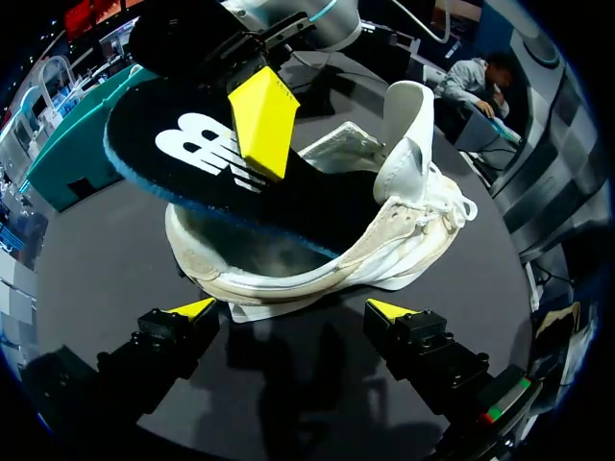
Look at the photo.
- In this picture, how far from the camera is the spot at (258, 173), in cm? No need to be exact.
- Approximately 7cm
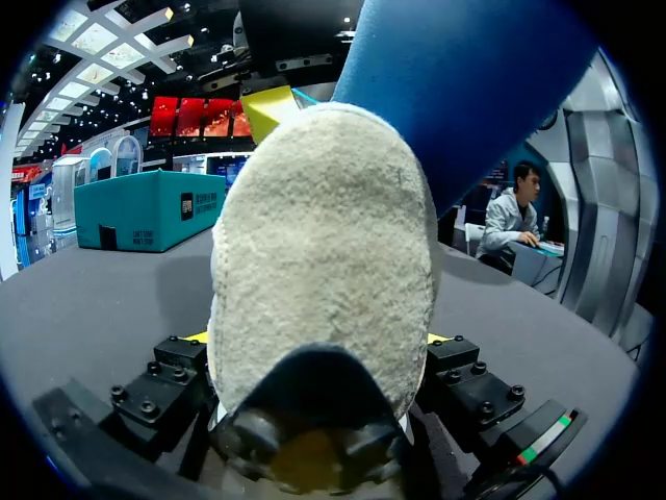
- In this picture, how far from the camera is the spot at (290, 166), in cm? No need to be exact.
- Approximately 5cm
